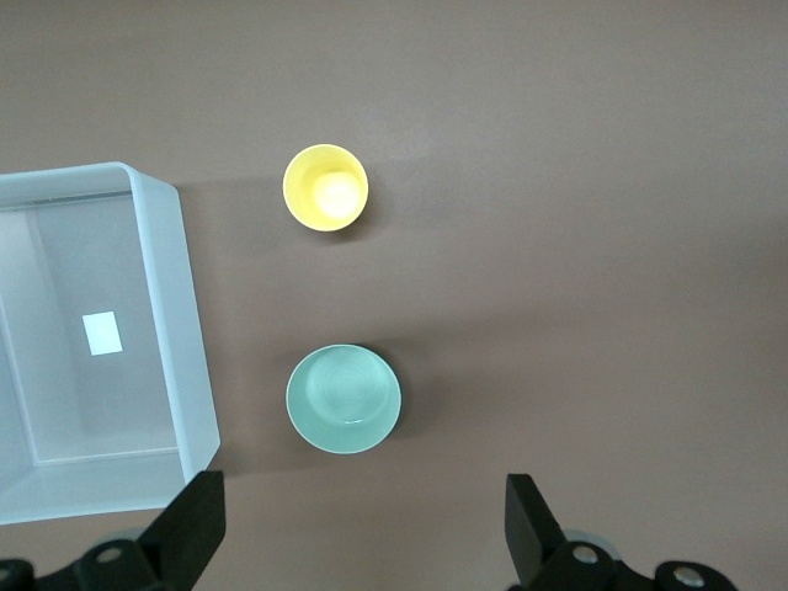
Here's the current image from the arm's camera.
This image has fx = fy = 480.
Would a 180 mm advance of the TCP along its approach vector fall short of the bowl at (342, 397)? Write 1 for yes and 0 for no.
1
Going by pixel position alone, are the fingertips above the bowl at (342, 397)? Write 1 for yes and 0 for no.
0
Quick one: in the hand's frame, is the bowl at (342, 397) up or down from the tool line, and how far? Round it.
down 3 in
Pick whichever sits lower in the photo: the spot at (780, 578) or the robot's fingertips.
the spot at (780, 578)
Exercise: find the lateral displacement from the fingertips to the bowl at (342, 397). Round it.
left 2 in
